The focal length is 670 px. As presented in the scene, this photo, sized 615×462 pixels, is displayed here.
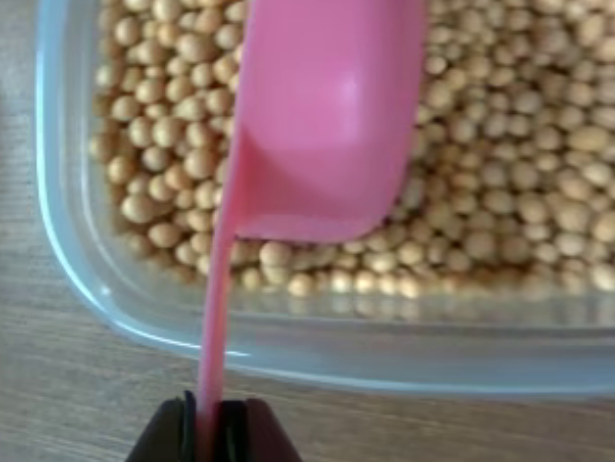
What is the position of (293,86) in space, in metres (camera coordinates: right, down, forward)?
(-0.003, -0.026, 0.120)

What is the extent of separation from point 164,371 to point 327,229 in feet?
0.357

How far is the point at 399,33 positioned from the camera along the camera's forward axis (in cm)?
12.5

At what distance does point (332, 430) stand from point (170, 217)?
0.090 metres

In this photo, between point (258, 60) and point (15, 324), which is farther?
point (15, 324)

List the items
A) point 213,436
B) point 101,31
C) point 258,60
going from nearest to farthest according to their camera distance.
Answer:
1. point 213,436
2. point 258,60
3. point 101,31

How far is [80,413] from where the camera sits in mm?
228

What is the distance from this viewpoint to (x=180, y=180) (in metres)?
0.150

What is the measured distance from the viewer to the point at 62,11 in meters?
0.145

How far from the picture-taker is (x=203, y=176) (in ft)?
0.493

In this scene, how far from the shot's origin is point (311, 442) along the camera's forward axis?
0.677 ft

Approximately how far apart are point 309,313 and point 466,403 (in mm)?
73

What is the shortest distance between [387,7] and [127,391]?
15.8cm

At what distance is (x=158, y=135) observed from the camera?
0.149 meters

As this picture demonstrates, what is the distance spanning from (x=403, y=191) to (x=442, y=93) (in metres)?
0.024

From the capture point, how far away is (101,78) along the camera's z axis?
0.147 metres

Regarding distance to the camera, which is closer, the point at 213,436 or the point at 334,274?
the point at 213,436

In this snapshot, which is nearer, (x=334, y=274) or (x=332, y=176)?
(x=332, y=176)

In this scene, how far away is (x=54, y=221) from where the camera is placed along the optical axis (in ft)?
0.473

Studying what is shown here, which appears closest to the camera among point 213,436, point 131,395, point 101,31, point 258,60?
point 213,436

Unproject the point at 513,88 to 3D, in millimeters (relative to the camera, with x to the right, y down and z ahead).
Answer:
(47, -33, 158)

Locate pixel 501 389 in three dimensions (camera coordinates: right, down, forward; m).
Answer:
(0.034, 0.028, 0.127)

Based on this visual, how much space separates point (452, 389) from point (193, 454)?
0.066m
